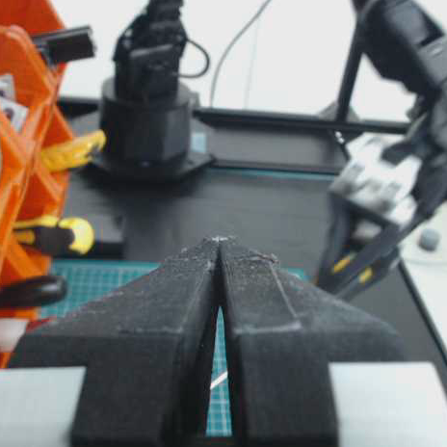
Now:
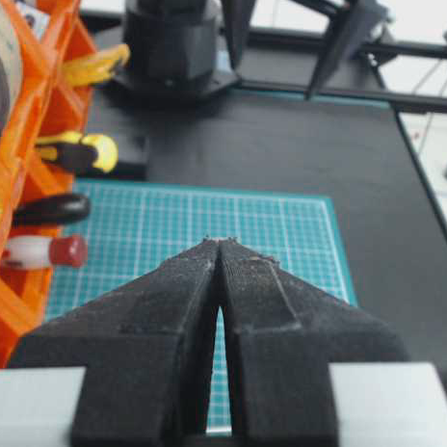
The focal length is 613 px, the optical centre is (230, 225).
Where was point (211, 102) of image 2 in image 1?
[186, 181]
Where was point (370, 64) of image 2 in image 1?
[337, 141]
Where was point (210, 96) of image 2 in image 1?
[185, 176]
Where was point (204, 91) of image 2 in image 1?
[179, 171]
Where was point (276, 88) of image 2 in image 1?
[248, 166]
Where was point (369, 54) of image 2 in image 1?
[336, 132]
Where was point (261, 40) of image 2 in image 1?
[234, 122]
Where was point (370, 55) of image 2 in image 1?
[337, 133]
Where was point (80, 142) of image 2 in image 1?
[57, 225]
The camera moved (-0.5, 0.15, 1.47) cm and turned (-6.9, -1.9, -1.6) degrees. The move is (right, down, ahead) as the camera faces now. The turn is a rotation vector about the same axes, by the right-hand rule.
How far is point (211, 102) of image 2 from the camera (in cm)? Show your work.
In image 1: (186, 181)
Lens distortion: small
Corrected for the turn = (186, 181) rotated by (6.9, 1.9, 1.6) degrees = (208, 105)
Disparity in x = 208 - 211 = -3 px, too small to triangulate
Estimated depth ≈ 80.8 cm
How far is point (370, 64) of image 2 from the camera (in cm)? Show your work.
In image 1: (337, 141)
Lens distortion: small
Corrected for the turn = (337, 141) rotated by (6.9, 1.9, 1.6) degrees = (364, 67)
Disparity in x = 364 - 370 = -6 px, too small to triangulate
Estimated depth ≈ 97.4 cm
